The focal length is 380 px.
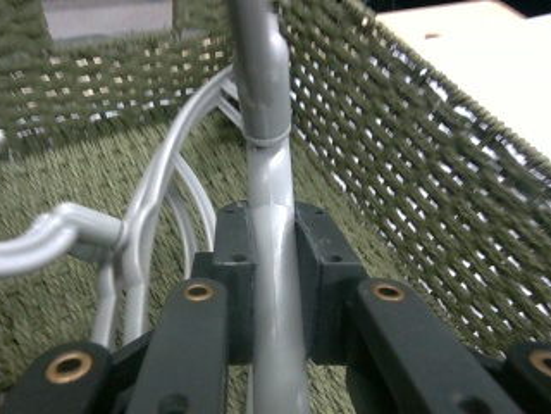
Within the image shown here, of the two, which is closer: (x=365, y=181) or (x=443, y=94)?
(x=443, y=94)

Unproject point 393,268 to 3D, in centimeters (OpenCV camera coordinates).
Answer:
(8.0, 4.2, 26.3)

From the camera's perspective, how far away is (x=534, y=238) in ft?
0.634

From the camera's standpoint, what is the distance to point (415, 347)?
0.196ft

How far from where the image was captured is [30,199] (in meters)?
0.224

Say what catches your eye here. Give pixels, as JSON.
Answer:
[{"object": "light-grey plastic clothes hanger", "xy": [272, 171]}]

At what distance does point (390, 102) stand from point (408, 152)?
0.033m

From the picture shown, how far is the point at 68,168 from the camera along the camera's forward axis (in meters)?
0.243

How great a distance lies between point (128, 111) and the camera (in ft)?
0.912

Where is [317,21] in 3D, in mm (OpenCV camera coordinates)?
(28, -128, 261)

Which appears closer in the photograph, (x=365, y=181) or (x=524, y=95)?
(x=365, y=181)

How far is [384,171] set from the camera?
0.254 metres

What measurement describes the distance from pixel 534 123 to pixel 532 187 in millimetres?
327

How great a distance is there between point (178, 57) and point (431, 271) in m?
0.230

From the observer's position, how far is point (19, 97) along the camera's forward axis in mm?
223

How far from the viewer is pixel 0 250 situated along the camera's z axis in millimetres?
107

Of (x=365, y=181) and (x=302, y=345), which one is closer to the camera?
(x=302, y=345)

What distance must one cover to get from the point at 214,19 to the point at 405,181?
0.175 m
